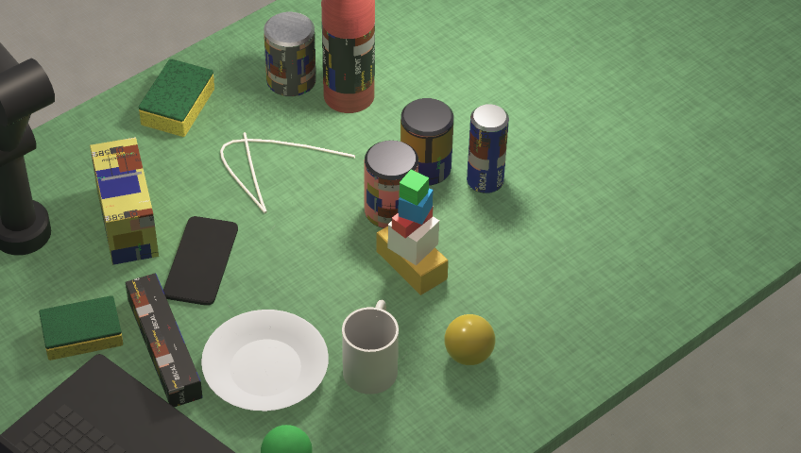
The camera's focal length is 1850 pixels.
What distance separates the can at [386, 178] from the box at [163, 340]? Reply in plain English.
Around 0.37 m, point to point.
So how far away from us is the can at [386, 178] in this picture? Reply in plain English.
2.50 m.
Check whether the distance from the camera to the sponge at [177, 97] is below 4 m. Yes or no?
yes
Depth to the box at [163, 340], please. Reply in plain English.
The depth is 2.40 m.
